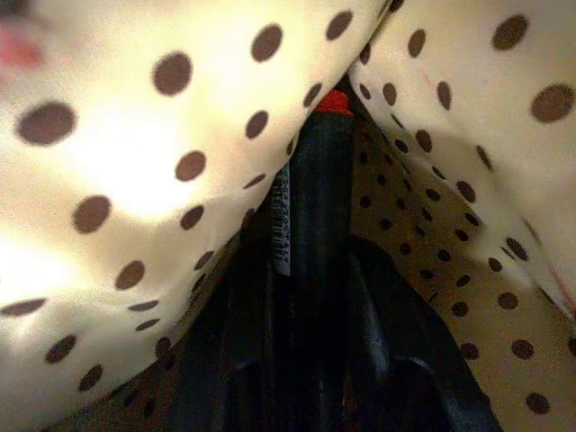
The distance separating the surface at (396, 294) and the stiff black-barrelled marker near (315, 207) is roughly 25 mm.
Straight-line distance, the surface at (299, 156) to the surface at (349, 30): 26 mm.
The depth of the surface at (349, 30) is 62 mm.
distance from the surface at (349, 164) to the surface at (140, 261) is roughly 48 mm
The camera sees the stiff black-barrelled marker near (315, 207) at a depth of 80 mm.
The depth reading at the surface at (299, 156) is 78 mm.
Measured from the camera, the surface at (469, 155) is 68 mm away.
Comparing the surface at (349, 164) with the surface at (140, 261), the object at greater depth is the surface at (349, 164).
